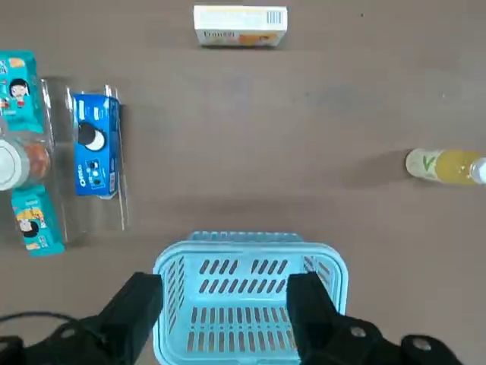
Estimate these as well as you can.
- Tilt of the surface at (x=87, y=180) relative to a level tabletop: 4°
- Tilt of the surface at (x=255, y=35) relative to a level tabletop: 90°
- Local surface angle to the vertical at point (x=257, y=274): 89°
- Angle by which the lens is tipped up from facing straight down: 10°
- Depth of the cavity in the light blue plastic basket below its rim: 7.0 inches
